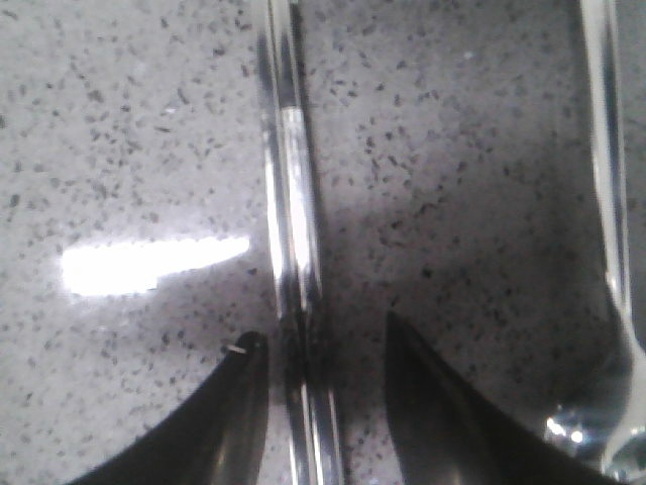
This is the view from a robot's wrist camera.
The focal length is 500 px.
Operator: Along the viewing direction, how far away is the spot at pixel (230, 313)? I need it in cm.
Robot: 12.8 cm
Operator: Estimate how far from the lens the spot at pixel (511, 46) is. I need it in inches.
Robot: 4.5 in
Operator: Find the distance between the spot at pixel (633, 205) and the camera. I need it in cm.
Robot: 11.9 cm
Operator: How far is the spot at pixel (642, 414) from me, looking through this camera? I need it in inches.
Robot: 5.0 in
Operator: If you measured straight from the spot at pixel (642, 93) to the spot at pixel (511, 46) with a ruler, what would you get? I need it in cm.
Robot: 3.2 cm
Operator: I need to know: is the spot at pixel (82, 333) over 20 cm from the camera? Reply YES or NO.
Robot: NO
